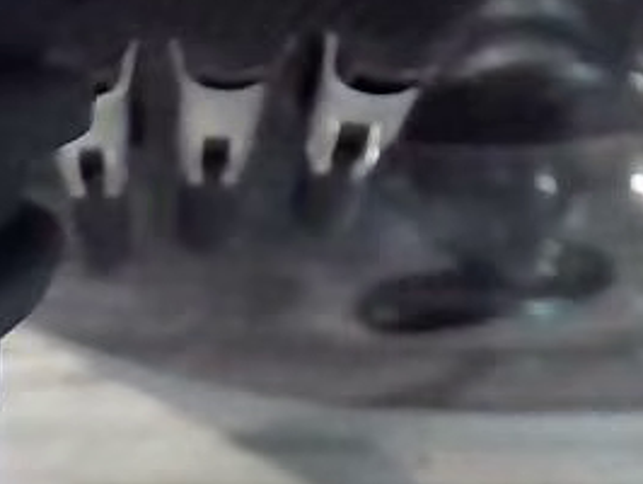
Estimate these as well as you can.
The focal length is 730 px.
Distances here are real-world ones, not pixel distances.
Q: How far are pixel (x=516, y=320) and pixel (x=397, y=330) from each other?
A: 0.026 m
Q: How far are pixel (x=562, y=301) and pixel (x=424, y=359) from each other?
A: 0.032 m
Q: How far are pixel (x=458, y=373) and pixel (x=566, y=160) from each other?
A: 0.052 m
Q: Distance from camera: which is greater, pixel (x=397, y=330) or pixel (x=18, y=163)?
A: pixel (x=397, y=330)
Q: what depth is pixel (x=516, y=320) at
A: 0.176 m
